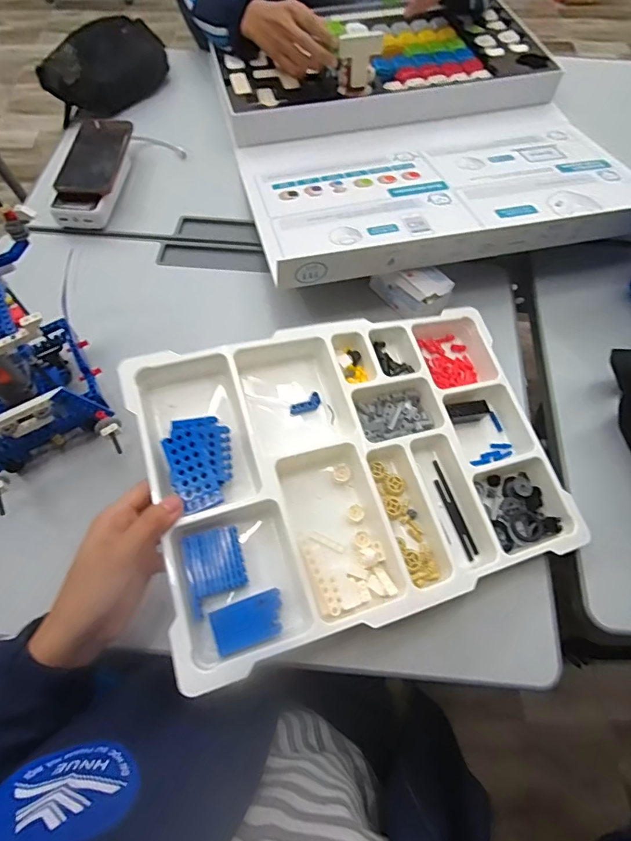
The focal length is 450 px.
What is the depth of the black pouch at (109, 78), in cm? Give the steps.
Edge pixels: (51, 95), (158, 36)
True size ≈ 20.5 cm
Size in the image = √((158 - 51)² + (95 - 36)²) = 122 px
Depth = focal length · true size / size in the image = 450 · 20.5 / 122 = 75.6 cm
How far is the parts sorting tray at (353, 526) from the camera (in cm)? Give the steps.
Edge pixels: (168, 581), (576, 505)
True size ≈ 38.4 cm
Size in the image = √((576 - 168)² + (581 - 505)²) = 415 px
Depth = focal length · true size / size in the image = 450 · 38.4 / 415 = 41.6 cm
